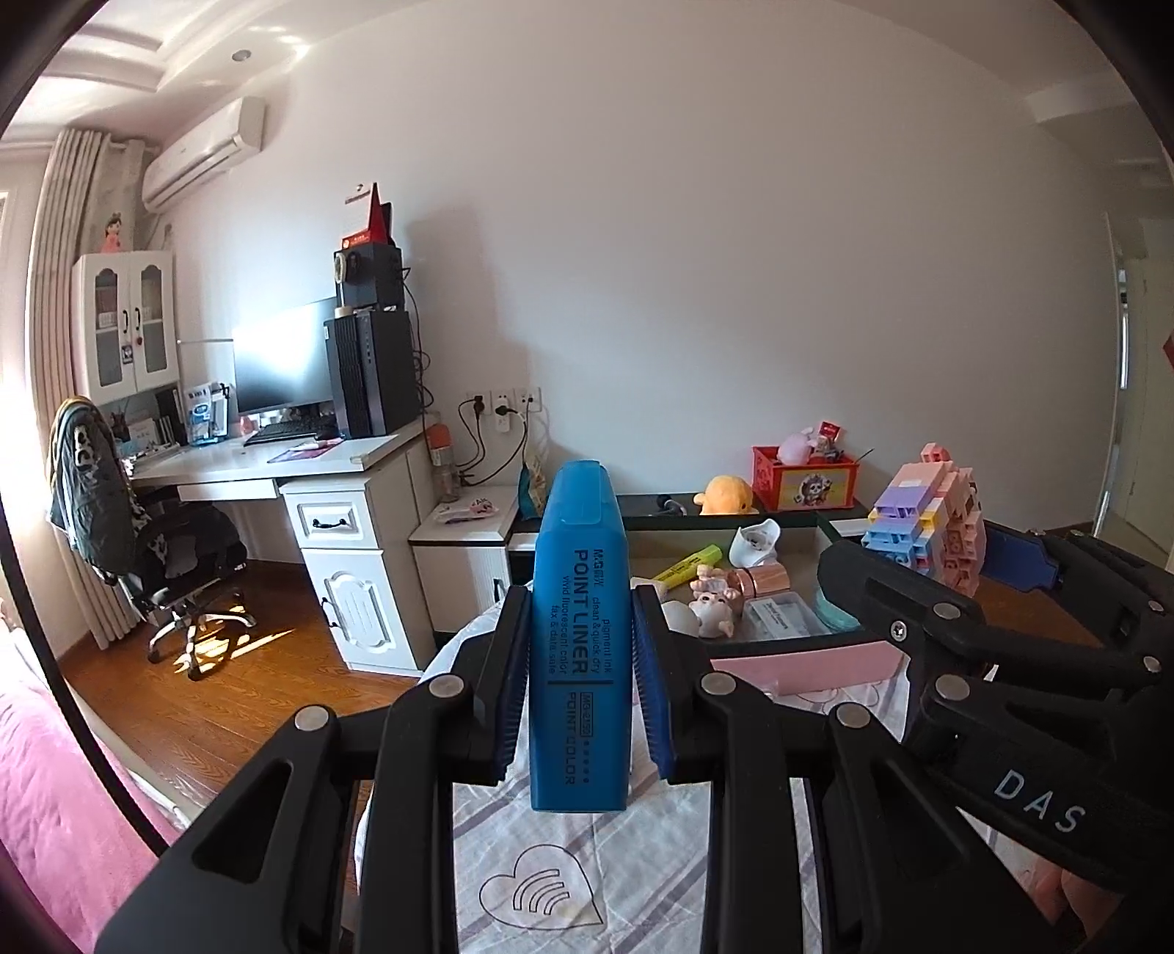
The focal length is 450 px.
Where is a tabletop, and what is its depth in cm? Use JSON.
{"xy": [513, 864], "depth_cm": 19.2}
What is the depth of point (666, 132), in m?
1.18
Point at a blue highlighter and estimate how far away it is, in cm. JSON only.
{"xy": [579, 645], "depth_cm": 10.2}
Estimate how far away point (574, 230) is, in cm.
131.7
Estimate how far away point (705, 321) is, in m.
1.38
